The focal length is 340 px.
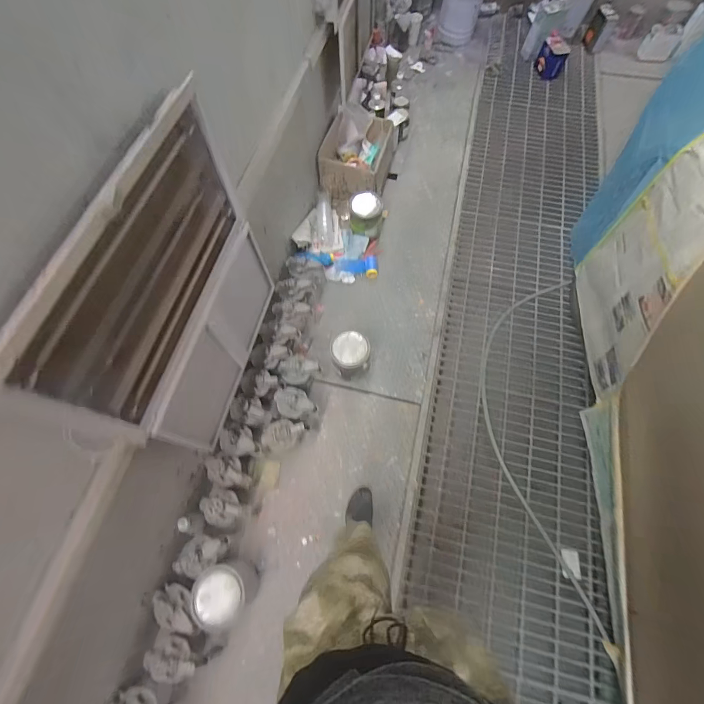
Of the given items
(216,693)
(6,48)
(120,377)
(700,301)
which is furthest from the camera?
(216,693)

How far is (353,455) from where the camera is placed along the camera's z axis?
4.499 feet

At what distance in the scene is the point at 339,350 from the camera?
1312mm

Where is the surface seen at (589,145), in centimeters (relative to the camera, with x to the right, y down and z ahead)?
(140.9, -122.4, 201.1)

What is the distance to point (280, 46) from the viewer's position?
43.49 inches

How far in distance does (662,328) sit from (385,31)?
7.787 feet

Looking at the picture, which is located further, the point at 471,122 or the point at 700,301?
the point at 471,122

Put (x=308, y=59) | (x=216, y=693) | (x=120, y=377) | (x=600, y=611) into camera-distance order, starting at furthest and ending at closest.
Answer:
(x=308, y=59) > (x=600, y=611) > (x=216, y=693) > (x=120, y=377)

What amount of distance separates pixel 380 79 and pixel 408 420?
2.09 meters

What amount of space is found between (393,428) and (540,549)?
673 millimetres

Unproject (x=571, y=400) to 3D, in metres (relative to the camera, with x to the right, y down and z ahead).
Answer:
(0.976, 0.214, 1.509)

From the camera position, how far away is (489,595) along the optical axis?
1.21 metres

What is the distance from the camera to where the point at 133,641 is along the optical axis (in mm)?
993

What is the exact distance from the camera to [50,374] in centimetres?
53.4

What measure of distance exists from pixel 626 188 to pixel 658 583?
1333 millimetres

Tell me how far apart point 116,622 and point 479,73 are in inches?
124.28

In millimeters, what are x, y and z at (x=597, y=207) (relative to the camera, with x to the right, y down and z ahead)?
(1093, -642, 1510)

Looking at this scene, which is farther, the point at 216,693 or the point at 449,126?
the point at 449,126

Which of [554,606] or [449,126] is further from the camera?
[449,126]

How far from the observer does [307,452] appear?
1.35 meters

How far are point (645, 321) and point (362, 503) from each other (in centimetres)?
108.8

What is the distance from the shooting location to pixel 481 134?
2.03 m

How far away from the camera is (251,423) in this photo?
4.201 feet
